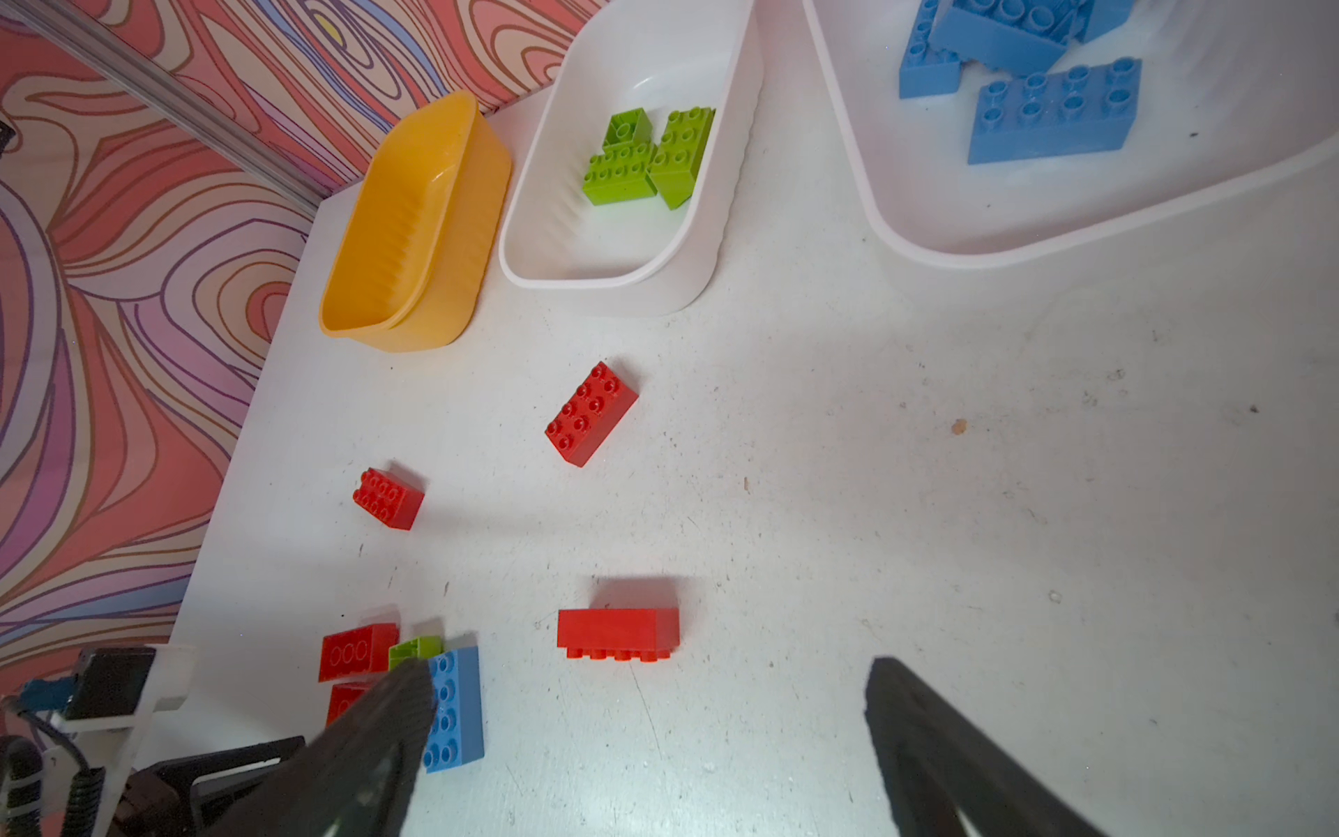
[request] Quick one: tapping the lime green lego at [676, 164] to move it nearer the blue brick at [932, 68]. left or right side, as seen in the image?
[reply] left
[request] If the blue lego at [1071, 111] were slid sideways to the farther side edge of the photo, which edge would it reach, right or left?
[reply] left
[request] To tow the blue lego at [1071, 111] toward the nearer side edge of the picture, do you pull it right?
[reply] yes
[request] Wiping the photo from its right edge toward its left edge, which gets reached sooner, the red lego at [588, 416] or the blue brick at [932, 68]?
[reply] the blue brick
